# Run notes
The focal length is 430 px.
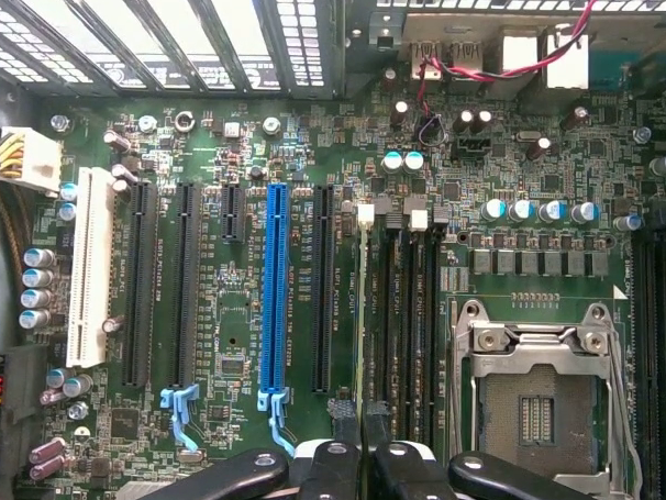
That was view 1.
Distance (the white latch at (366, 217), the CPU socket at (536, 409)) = 11.2cm
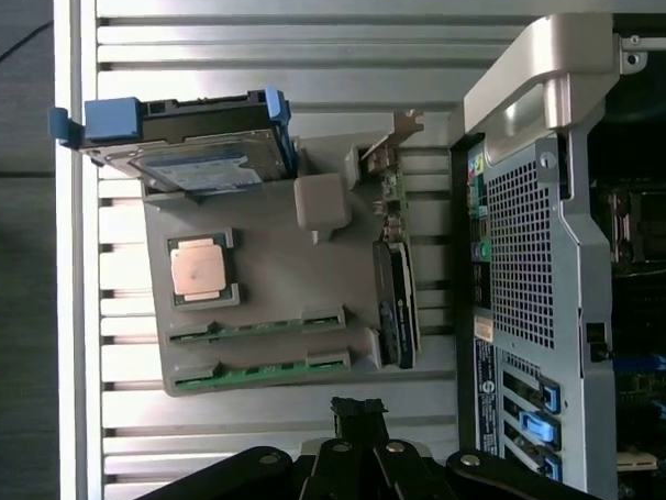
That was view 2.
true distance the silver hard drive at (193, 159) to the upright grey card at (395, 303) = 16.1cm
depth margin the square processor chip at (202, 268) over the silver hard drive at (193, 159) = 9.6cm
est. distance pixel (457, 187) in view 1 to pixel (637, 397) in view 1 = 12.2cm
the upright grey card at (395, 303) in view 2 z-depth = 30.0cm
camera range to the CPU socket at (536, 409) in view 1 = 18.6cm
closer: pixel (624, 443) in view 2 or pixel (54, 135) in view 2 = pixel (54, 135) in view 2
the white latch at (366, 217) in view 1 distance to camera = 17.9cm
